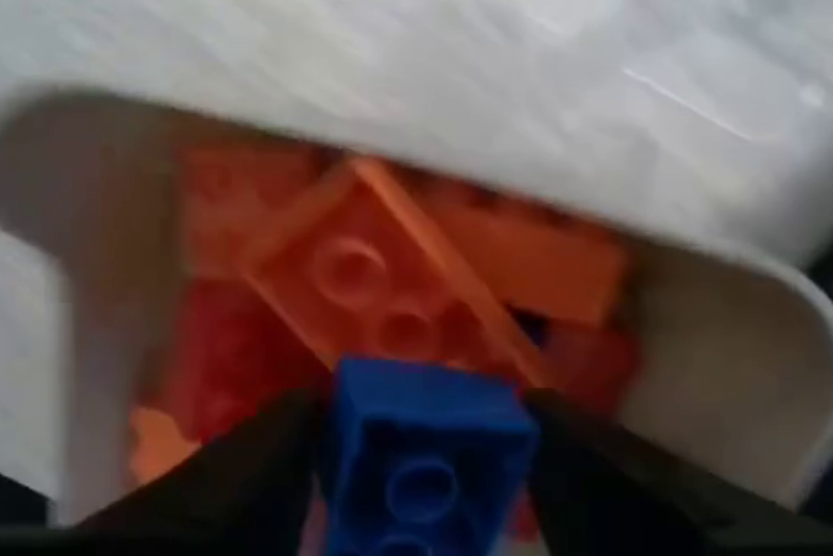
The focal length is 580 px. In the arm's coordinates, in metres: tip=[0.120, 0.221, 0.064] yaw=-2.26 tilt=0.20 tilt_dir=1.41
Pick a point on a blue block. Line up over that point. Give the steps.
Blue block: pixel (414, 496)
Spot straight below the gripper: (420, 405)
Gap right in the picture ≈ 0.001 m
Gap up in the picture ≈ -0.001 m
Picture right, in the arm's axes = (cos(yaw), sin(yaw)) = (cos(-2.26), sin(-2.26)) = (-0.636, -0.772)
Picture up, in the arm's axes = (-sin(yaw), cos(yaw)) = (0.772, -0.636)
Move = gap right * picture right + gap up * picture up = 0.001 * (-0.636, -0.772) + (-0.001) * (0.772, -0.636) = (-0.001, 0.000) m
Goal = tip + move = (0.120, 0.221) + (-0.001, 0.000) = (0.119, 0.221) m
Distance to move = sqrt((-0.001)^2 + 0.000^2) = 0.001 m
Lined up already (within 0.02 m)? 0.001 < 0.02, so yes
